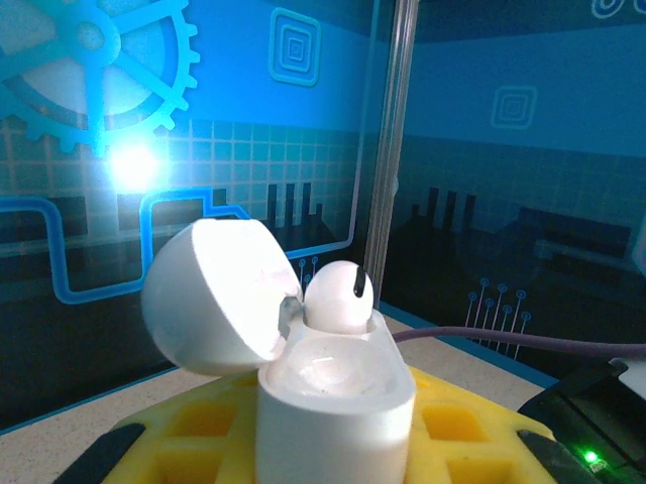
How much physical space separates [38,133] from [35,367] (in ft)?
1.016

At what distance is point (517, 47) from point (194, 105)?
0.575 m

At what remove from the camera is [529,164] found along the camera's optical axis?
718 mm

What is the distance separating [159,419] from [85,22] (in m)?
0.568

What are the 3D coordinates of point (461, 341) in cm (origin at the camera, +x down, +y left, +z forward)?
(21.7, -30.2, 85.0)

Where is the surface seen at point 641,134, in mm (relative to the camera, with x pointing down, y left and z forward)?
(-165, -491, 599)

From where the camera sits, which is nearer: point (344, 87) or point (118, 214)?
point (118, 214)

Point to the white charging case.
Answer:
(333, 402)

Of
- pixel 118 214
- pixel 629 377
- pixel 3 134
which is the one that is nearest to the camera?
pixel 629 377

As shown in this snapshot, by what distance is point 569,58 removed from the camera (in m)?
0.649

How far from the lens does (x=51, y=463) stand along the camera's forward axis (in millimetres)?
457

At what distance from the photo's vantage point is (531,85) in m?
0.696

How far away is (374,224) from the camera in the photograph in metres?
0.954

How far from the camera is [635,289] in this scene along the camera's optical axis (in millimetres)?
631

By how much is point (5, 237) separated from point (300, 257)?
1.619ft

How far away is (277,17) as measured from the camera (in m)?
0.654

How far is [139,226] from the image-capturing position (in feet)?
1.900

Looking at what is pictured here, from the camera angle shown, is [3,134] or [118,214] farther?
[118,214]
